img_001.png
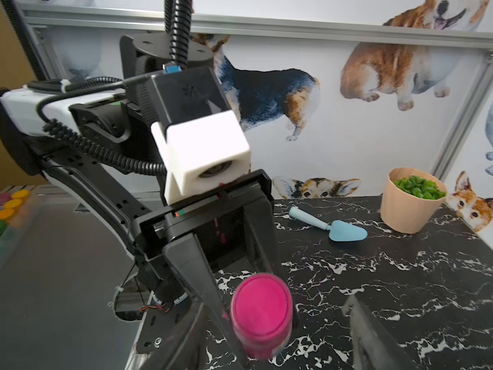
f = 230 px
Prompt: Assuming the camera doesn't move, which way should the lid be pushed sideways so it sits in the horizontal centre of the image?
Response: right

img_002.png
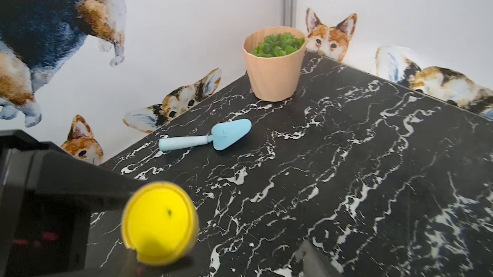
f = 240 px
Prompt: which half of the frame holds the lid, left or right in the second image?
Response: left

